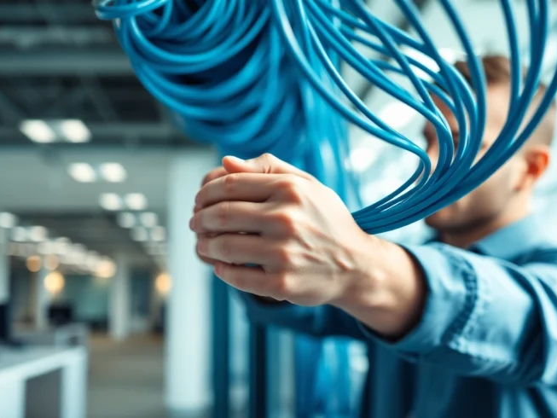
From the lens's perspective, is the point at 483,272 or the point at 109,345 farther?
the point at 109,345

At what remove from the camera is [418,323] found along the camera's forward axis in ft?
1.99

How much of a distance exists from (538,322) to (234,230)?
417 mm

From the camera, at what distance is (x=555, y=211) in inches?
133

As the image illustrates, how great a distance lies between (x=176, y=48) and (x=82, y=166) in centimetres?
726

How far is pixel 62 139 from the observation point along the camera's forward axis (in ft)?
20.5

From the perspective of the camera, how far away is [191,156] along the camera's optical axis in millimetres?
6917

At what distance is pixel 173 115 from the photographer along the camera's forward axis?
3.25 feet

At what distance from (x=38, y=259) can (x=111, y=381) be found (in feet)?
46.3

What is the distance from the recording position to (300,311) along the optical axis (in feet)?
3.27

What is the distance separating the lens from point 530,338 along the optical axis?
2.26 feet

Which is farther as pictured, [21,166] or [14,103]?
[21,166]

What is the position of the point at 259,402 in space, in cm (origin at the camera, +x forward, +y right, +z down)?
(191, -6, 60)

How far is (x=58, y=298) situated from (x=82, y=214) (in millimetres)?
17277

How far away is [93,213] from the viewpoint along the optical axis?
1203 cm

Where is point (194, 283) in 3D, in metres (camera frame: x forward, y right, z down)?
(6.72, -0.93, 0.82)

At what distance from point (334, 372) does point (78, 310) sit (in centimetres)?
2722

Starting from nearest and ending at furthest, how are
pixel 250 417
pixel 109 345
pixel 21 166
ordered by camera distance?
pixel 250 417 → pixel 21 166 → pixel 109 345

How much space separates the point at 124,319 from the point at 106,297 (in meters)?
8.60

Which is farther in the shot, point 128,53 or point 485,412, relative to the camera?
point 485,412

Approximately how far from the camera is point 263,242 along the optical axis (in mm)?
419

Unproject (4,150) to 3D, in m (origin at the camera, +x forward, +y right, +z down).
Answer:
(6.69, -3.01, -0.64)

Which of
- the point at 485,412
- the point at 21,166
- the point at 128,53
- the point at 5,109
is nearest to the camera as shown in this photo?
the point at 128,53
